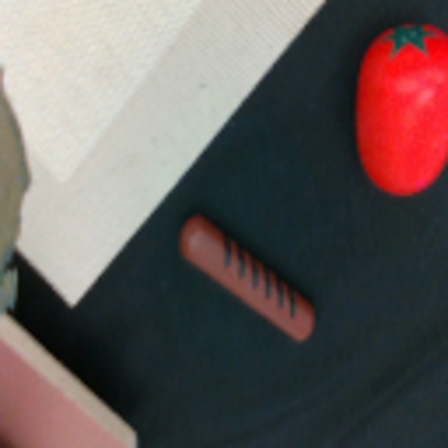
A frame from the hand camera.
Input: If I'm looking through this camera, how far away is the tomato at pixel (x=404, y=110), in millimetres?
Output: Its depth is about 248 mm.
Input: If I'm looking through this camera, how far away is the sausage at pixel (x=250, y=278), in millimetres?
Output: Its depth is about 290 mm.
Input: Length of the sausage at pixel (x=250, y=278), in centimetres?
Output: I'd guess 11.4 cm.
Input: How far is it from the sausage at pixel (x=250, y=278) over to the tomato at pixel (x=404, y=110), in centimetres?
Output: About 12.2 cm.
